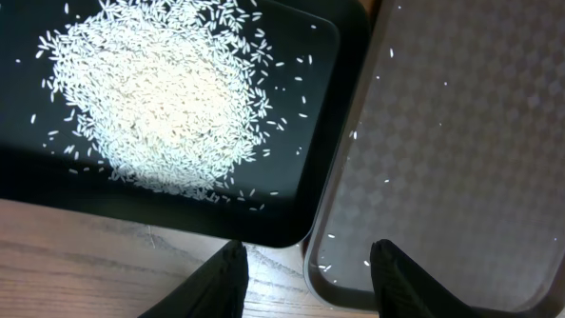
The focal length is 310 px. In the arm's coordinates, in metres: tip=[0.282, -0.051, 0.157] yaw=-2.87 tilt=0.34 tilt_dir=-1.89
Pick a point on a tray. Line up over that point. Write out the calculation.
Tray: at (39, 183)
Spot straight below the gripper: (266, 154)
Offset right in the image: about -0.163 m
Offset up in the image: about -0.014 m
Image right, in the arm's axes = (cos(yaw), sin(yaw)) = (cos(-2.87), sin(-2.87)) = (-0.963, -0.268)
Image up, in the arm's axes = (-sin(yaw), cos(yaw)) = (0.268, -0.963)
Move = offset right * image right + offset up * image up = -0.163 * (-0.963, -0.268) + (-0.014) * (0.268, -0.963) = (0.153, 0.057) m
Goal = tip + move = (0.282, -0.051) + (0.153, 0.057) = (0.435, 0.006) m
Distance to move = sqrt(0.153^2 + 0.057^2) = 0.163 m
Lined up already (within 0.02 m)? 0.163 >= 0.02, so no
